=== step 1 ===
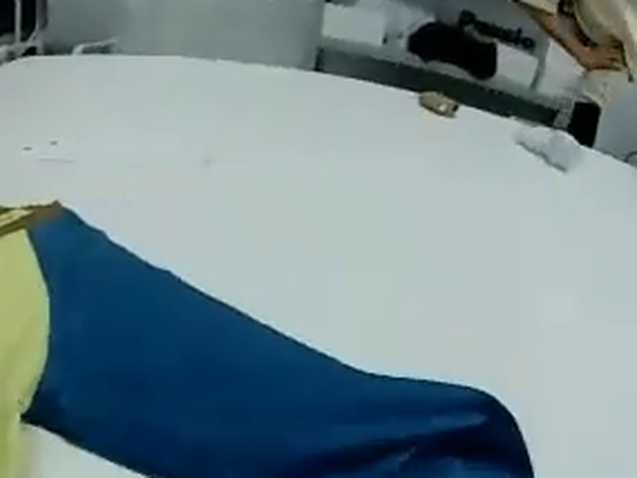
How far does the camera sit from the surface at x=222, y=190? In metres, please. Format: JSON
{"result_m": 0.44}

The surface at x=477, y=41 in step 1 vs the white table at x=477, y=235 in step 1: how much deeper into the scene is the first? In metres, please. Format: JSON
{"result_m": 1.40}

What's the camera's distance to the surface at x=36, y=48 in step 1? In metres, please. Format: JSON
{"result_m": 2.03}

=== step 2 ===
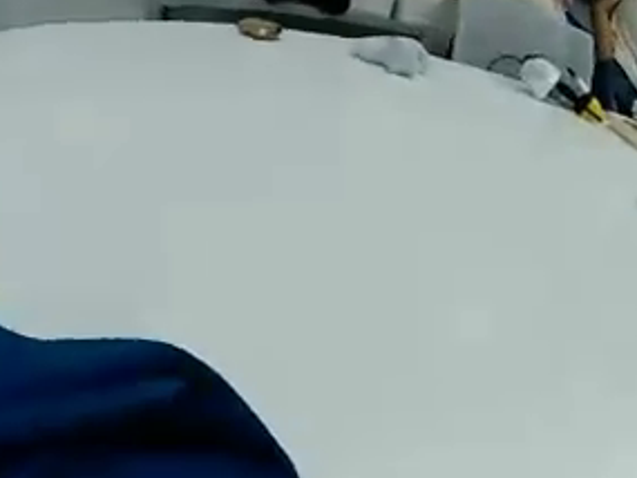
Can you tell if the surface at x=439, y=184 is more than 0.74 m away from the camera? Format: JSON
{"result": false}

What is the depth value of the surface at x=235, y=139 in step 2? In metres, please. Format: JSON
{"result_m": 0.38}

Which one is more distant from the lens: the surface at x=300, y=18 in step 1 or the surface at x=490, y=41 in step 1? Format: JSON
{"result": "surface at x=300, y=18 in step 1"}

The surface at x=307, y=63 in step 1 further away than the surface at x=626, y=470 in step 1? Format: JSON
{"result": true}

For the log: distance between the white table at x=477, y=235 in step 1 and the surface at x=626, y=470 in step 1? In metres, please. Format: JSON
{"result_m": 0.27}

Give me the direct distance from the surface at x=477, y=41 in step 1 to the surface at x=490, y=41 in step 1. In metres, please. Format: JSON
{"result_m": 0.06}

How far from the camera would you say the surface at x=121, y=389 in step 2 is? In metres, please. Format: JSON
{"result_m": 0.13}

